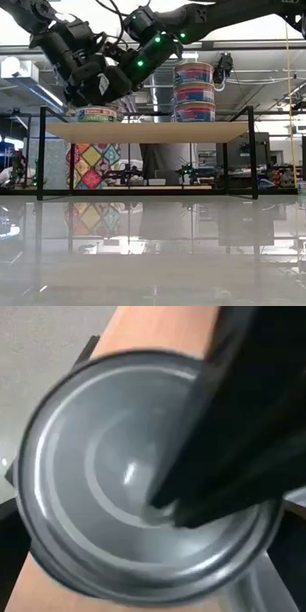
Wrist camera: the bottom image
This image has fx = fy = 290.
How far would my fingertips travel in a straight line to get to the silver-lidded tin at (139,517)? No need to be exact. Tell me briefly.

1 inch away.

